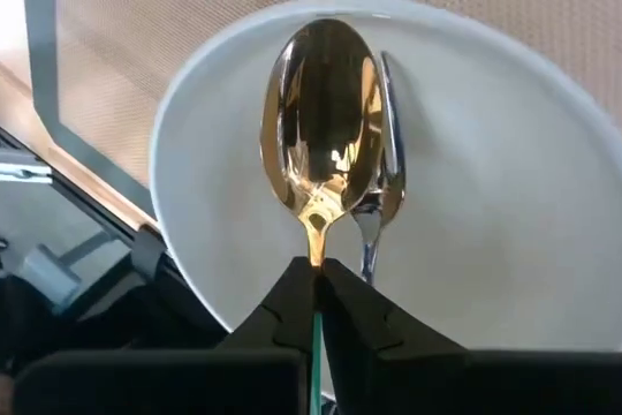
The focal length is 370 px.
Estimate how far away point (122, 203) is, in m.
0.286
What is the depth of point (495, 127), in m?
0.137
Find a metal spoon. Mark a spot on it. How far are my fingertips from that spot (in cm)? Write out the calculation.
Where the fingertips would meet: at (316, 273), depth ≈ 10.9 cm
Metal spoon: at (321, 119), depth ≈ 10.1 cm
Ahead = object depth - fingertip depth = 10.1 - 10.9 = -0.8 cm
Right of the fingertips ≈ 0.1 cm
Down from the fingertips ≈ -4.3 cm
Total distance = √(ahead² + right² + down²) = √((-0.8)² + 0.1² + (-4.3)²) = 4.4 cm
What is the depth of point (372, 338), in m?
0.063
